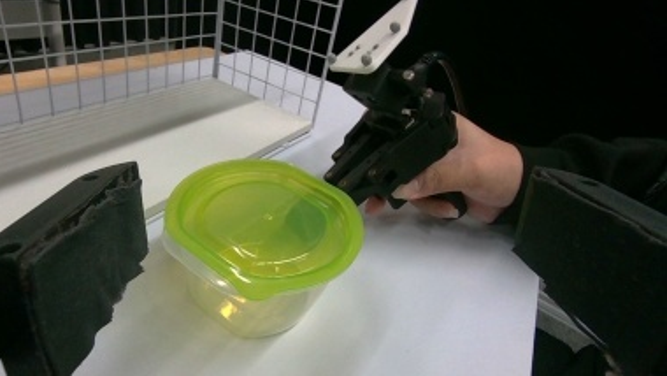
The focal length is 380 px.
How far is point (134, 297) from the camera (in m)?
0.217
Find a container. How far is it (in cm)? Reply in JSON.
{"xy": [264, 234], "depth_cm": 20.1}
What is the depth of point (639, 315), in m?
0.065
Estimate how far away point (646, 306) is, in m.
0.064
